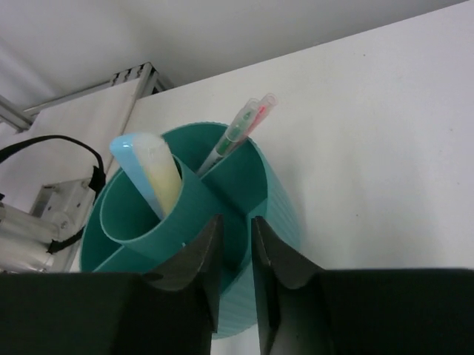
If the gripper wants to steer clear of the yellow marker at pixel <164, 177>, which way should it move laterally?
Right.

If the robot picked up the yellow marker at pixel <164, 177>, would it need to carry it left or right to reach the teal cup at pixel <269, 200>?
Right.

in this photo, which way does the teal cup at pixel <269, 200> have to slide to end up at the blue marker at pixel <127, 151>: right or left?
Left.

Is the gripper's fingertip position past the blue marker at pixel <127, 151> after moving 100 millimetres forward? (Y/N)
Y.

